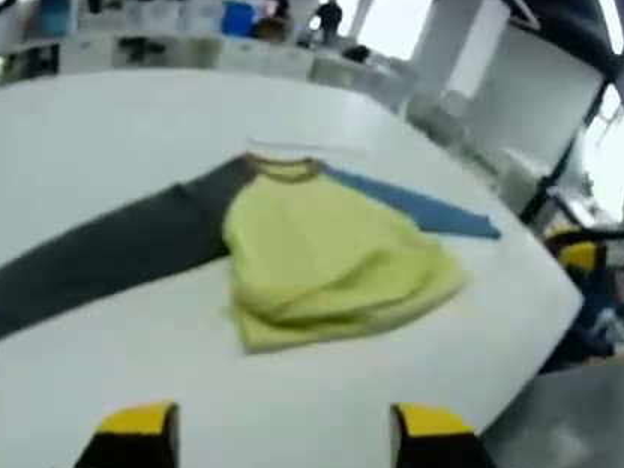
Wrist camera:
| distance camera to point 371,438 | 23.0 centimeters |
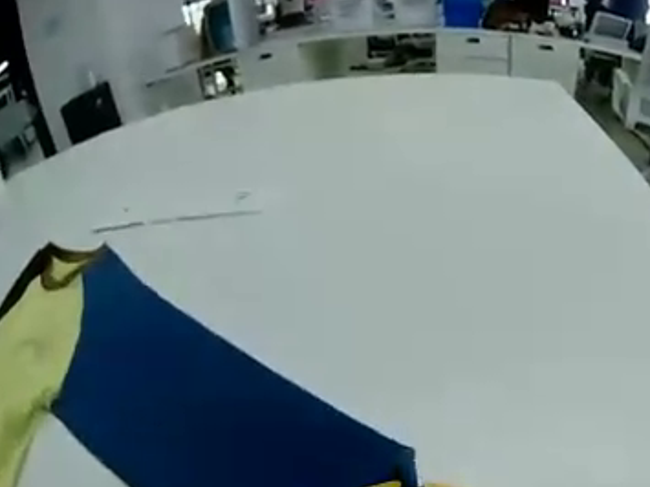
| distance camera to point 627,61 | 148.5 centimeters |
